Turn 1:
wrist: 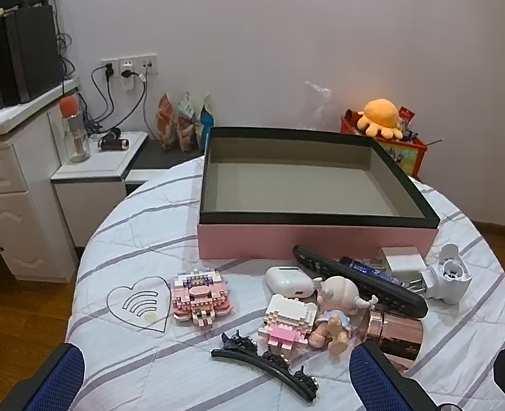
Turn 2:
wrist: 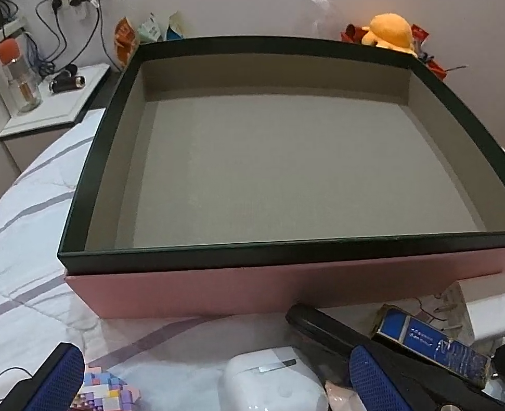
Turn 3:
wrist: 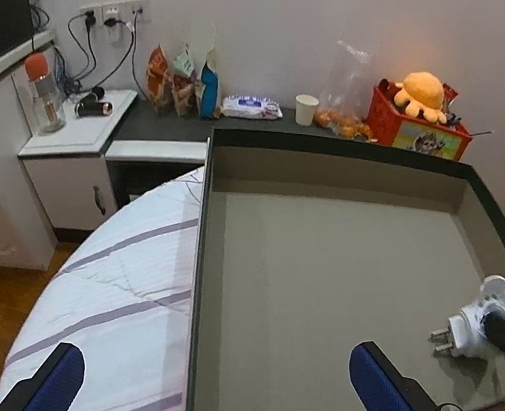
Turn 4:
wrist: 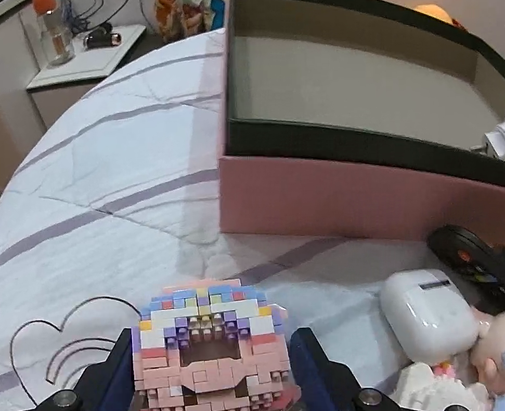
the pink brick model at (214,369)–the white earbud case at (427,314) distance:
3.2 inches
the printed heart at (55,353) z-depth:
3.9 inches
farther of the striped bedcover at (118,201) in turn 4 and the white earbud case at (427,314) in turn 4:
the striped bedcover
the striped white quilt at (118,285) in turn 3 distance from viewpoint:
8.4 inches
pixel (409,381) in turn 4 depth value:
3.6 inches
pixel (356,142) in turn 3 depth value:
10.9 inches
